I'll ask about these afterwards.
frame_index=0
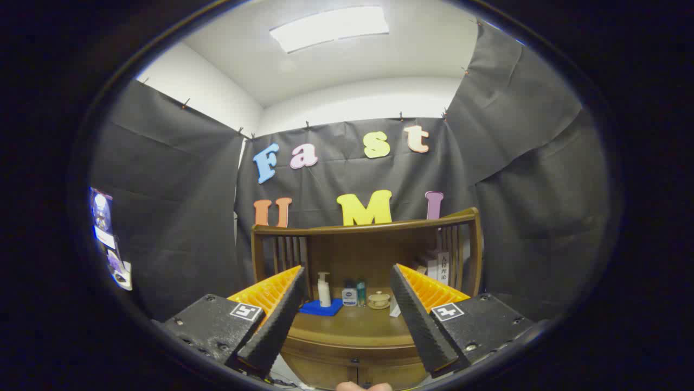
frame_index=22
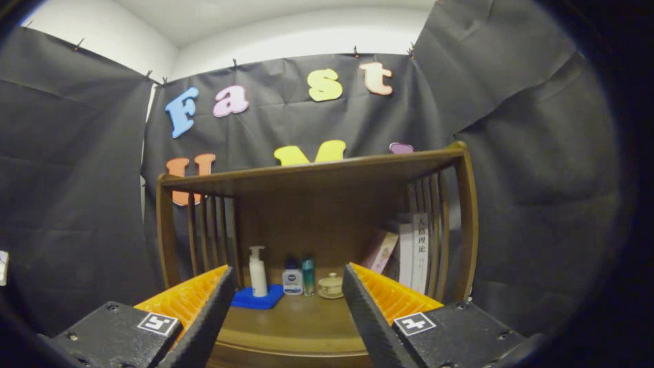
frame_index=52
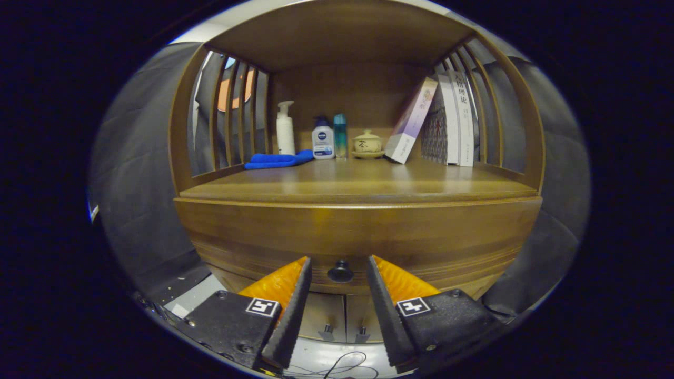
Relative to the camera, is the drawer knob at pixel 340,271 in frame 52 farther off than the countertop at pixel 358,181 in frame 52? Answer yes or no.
no

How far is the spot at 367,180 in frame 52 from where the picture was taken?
19.1 cm

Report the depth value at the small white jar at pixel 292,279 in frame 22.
59.2 cm

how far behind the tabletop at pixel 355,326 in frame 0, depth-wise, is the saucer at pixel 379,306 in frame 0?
9.3 cm

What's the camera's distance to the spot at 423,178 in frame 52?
19.3 cm

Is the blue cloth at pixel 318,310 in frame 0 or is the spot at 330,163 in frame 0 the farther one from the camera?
the spot at 330,163 in frame 0

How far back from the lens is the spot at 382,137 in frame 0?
129.9 cm

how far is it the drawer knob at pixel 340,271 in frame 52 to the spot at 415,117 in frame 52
31.9 cm

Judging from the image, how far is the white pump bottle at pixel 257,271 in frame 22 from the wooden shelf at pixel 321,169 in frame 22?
43.5 cm

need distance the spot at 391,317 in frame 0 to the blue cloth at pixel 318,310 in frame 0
27.1 cm

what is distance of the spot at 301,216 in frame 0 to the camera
112.3 cm

